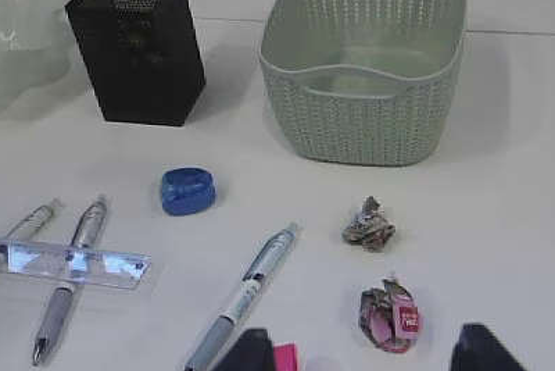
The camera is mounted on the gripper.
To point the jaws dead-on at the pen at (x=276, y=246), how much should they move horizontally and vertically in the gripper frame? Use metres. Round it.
To line the gripper up with the pen at (x=276, y=246) in its own frame, it should move 0.05 metres to the left and 0.15 metres down.
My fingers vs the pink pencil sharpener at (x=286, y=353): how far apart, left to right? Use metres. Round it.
That's 0.04 metres to the left.
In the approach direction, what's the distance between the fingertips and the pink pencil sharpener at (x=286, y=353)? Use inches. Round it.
The pink pencil sharpener at (x=286, y=353) is 8 inches ahead.
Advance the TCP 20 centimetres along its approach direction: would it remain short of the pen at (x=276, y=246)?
yes
